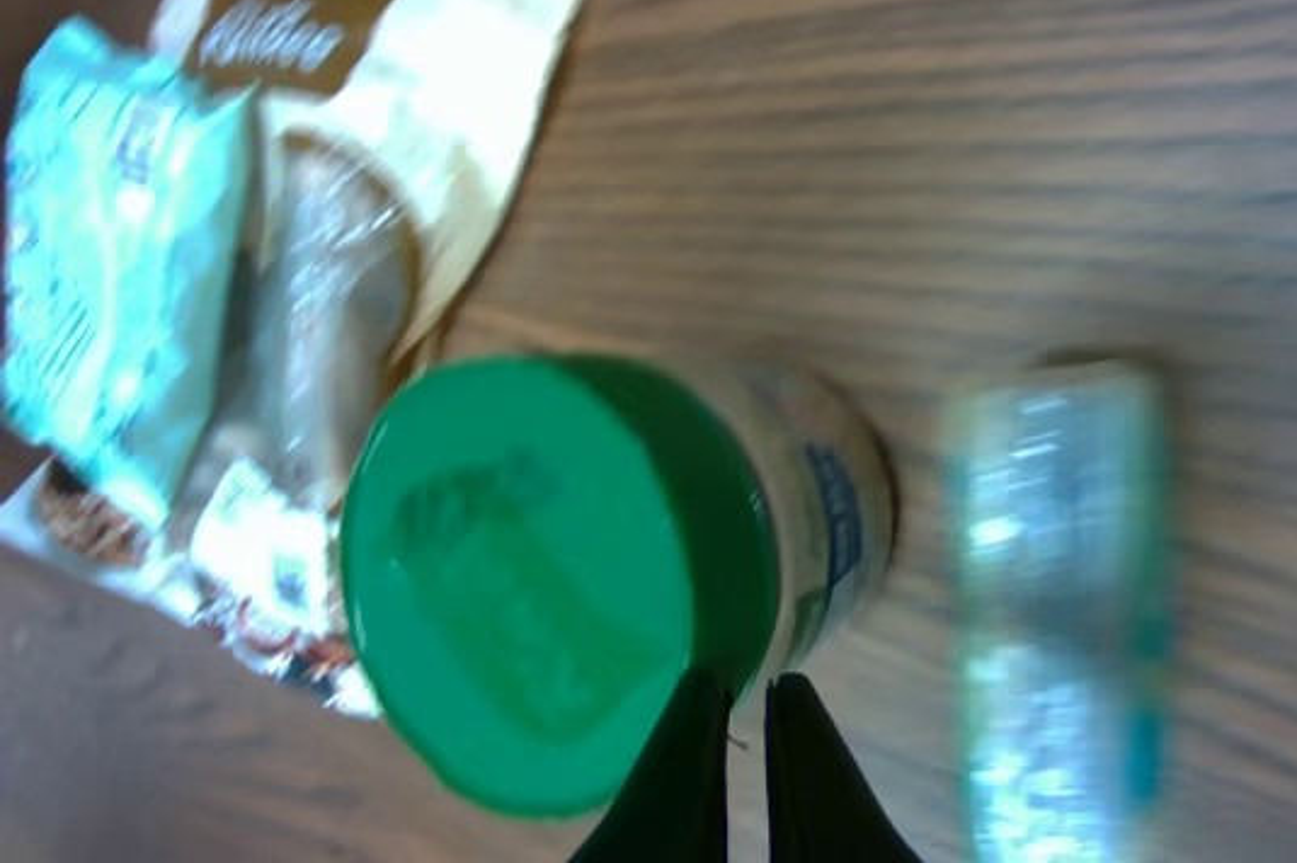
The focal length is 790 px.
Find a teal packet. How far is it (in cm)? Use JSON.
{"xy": [127, 149], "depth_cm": 20.6}
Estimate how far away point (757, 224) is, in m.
0.18
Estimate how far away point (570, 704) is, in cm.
10.5
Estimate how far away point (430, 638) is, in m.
0.12
